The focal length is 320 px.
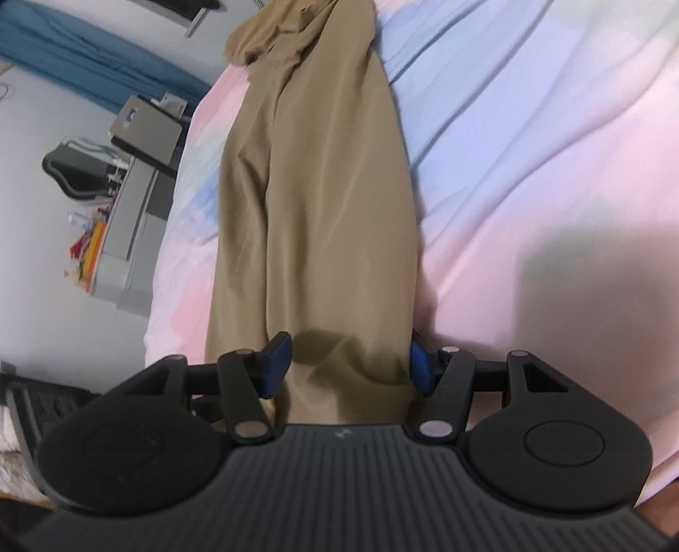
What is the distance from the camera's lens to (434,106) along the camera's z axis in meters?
0.185

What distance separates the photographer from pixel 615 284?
0.096 m

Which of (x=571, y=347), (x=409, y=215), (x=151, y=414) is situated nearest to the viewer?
(x=151, y=414)

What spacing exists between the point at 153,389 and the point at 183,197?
511mm

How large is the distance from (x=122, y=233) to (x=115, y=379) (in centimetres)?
80.1

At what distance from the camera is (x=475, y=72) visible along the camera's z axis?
0.548ft

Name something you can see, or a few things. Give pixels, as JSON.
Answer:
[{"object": "chair", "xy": [72, 174]}]

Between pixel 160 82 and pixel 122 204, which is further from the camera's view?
pixel 160 82

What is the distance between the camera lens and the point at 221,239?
288mm

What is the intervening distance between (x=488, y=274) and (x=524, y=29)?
17.6cm

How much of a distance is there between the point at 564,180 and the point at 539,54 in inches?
3.74

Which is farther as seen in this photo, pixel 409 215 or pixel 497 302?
pixel 409 215

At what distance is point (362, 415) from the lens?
0.127 m

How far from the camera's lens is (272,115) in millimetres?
298

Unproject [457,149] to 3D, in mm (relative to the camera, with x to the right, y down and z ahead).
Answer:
(65, -66, 165)

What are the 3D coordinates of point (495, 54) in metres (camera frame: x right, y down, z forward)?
(0.101, -0.140, 0.157)

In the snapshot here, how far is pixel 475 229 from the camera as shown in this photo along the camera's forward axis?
14.8 cm

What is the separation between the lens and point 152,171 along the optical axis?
4.222ft
